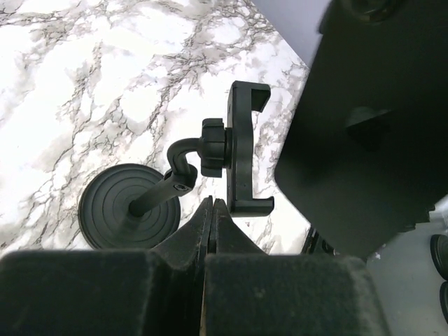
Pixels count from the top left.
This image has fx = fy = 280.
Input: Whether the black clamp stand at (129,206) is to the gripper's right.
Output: No.
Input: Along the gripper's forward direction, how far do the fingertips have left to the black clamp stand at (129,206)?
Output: 8.3 centimeters.
